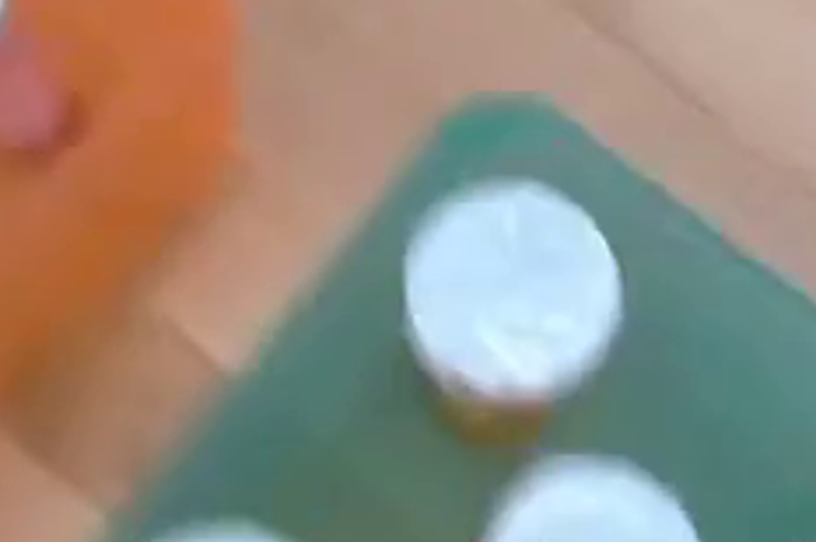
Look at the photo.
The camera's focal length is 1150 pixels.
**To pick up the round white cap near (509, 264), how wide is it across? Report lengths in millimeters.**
47mm

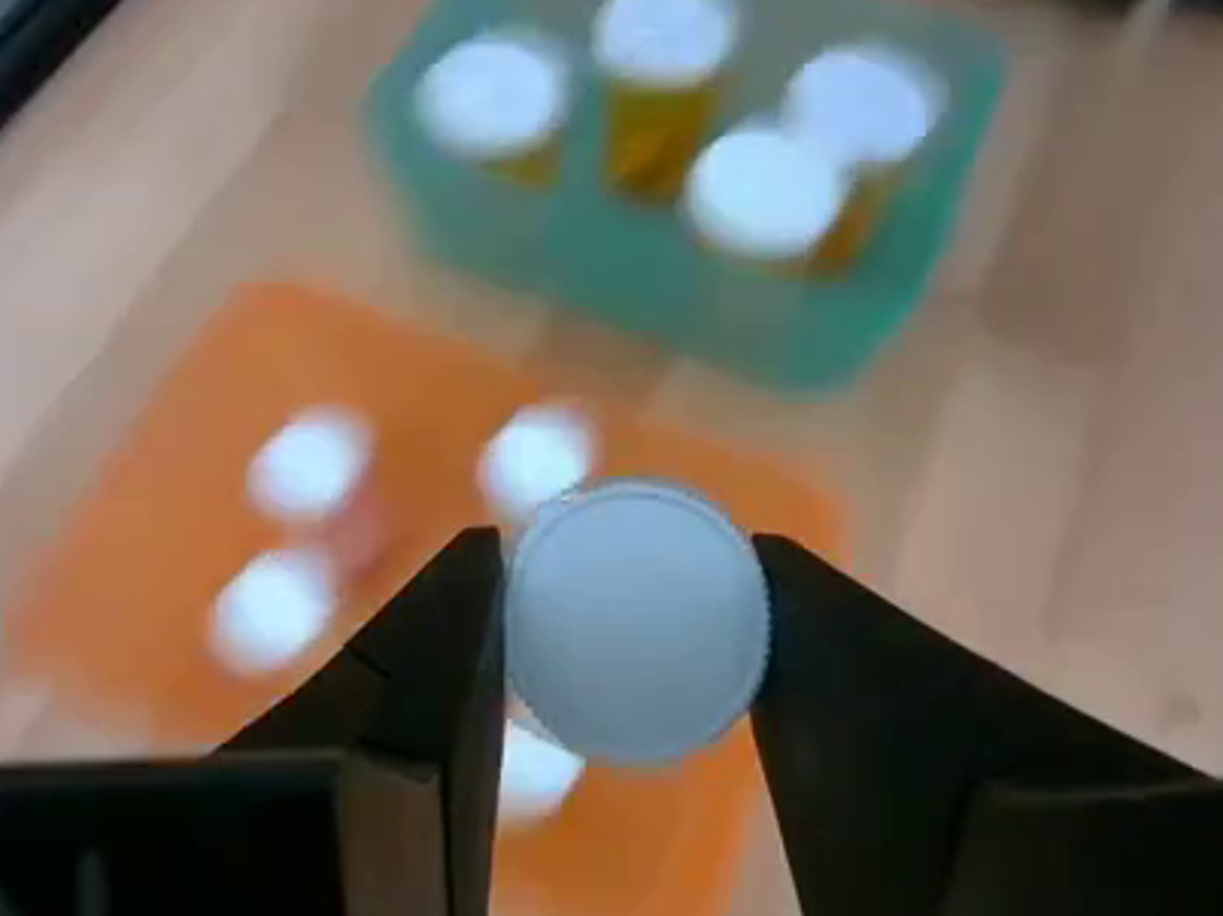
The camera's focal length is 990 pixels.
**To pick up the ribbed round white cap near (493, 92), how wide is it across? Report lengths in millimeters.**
49mm

